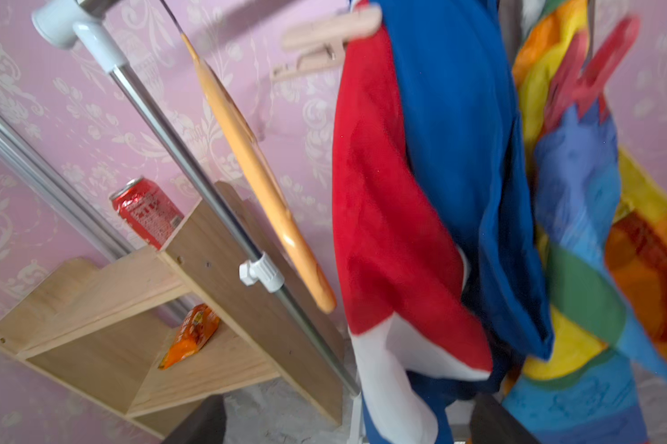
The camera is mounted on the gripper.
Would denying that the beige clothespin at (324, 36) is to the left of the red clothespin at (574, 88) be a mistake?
yes
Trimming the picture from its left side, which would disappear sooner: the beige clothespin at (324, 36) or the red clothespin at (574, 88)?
the beige clothespin
